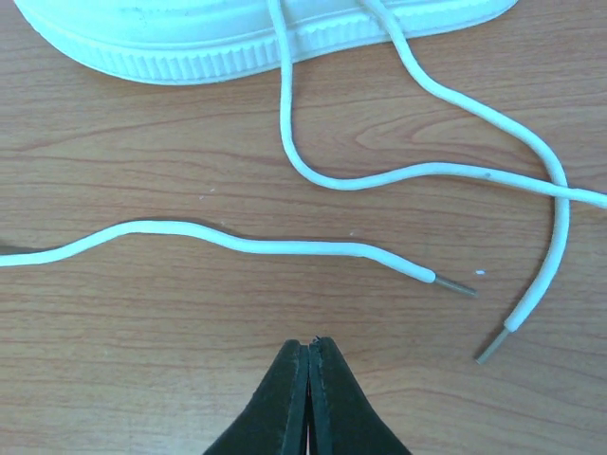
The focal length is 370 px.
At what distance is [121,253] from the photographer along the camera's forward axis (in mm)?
170

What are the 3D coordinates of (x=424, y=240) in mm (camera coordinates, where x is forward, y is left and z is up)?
(164, -53, -6)

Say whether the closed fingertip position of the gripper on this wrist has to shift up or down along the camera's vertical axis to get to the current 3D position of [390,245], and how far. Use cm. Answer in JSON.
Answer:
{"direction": "up", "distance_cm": 2.6}

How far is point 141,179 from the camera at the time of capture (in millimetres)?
177

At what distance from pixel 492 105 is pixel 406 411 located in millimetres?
143

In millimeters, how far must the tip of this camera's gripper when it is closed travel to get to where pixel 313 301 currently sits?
65

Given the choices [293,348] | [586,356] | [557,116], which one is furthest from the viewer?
[557,116]

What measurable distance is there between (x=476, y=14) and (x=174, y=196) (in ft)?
0.548

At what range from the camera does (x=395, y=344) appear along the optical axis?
15.5 cm

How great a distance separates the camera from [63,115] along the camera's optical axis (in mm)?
187

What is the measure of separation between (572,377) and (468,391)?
0.139 ft

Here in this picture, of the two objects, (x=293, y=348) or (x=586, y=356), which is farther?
(x=586, y=356)

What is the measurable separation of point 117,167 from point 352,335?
0.136 metres

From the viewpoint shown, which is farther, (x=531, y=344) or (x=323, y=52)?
(x=323, y=52)

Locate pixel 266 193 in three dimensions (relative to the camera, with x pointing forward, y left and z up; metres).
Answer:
(0.172, 0.017, 0.015)

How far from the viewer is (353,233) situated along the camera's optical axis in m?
0.166

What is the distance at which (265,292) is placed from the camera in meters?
0.162

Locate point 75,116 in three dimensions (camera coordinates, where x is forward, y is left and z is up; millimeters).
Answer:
(186, 116, 56)

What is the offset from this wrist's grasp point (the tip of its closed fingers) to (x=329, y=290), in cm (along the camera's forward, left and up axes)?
(6.6, -1.0, 0.6)

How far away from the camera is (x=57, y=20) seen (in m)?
0.156

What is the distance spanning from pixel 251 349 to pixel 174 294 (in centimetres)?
4.2

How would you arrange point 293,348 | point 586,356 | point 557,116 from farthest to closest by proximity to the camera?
1. point 557,116
2. point 586,356
3. point 293,348

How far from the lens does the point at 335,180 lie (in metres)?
0.169

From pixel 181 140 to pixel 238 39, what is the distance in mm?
54

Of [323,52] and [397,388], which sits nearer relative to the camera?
[397,388]

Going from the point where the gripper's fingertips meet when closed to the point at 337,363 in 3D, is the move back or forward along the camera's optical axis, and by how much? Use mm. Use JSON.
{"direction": "back", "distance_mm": 21}

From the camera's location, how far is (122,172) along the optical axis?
0.178 metres
